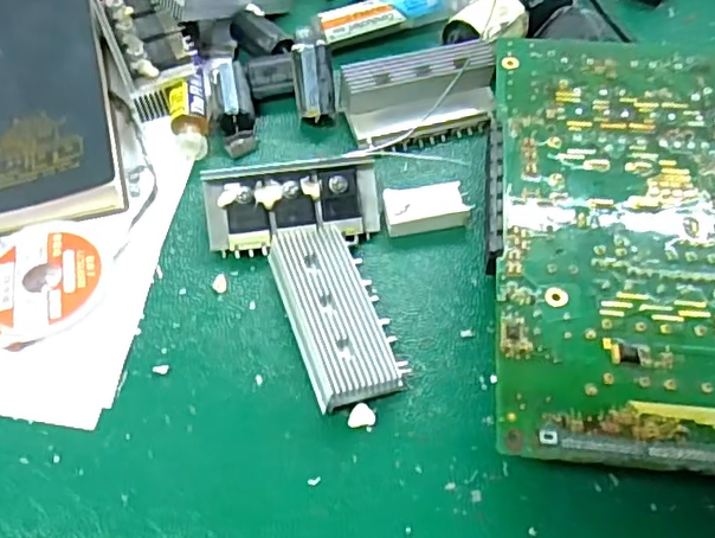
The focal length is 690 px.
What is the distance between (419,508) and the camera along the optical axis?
22.9cm

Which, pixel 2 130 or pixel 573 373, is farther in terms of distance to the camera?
pixel 2 130

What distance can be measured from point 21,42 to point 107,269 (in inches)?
5.28

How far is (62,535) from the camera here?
0.726 ft

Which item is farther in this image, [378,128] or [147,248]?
[378,128]

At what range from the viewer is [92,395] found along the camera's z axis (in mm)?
247

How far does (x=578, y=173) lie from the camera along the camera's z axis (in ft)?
0.877

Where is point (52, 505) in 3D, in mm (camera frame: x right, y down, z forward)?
(-100, 77, 226)

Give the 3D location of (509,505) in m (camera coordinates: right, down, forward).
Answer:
(0.051, 0.079, 0.231)

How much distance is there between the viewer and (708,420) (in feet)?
0.680

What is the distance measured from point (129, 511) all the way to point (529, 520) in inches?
5.18

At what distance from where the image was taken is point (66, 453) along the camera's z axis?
236mm

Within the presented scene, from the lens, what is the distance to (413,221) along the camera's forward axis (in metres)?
0.286

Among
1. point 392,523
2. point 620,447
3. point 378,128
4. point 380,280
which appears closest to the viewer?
point 620,447

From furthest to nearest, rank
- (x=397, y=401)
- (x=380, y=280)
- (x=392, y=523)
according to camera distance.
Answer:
(x=380, y=280) → (x=397, y=401) → (x=392, y=523)

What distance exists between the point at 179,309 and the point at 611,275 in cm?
16.0

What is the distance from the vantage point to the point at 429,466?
0.779ft

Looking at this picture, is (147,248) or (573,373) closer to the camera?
(573,373)

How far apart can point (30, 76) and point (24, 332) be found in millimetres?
128

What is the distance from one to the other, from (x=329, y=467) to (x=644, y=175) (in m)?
0.160

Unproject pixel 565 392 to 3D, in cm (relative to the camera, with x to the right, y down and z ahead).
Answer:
(6.4, 3.8, 21.5)

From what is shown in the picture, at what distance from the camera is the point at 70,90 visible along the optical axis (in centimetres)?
30.4

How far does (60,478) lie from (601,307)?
0.190 meters
